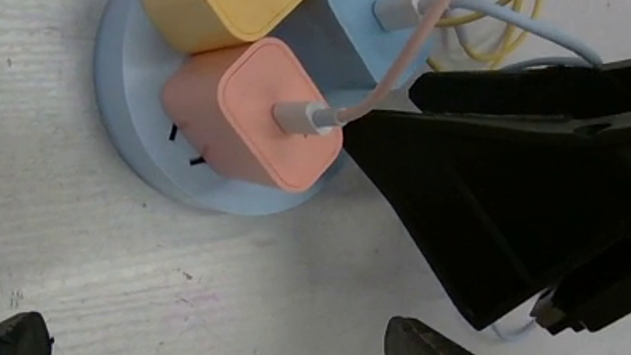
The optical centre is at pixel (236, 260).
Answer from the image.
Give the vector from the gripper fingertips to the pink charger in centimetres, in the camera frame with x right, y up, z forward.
(0.2, 6.0, 1.6)

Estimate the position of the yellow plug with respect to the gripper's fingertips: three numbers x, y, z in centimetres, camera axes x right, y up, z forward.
(-0.1, 8.3, 0.9)

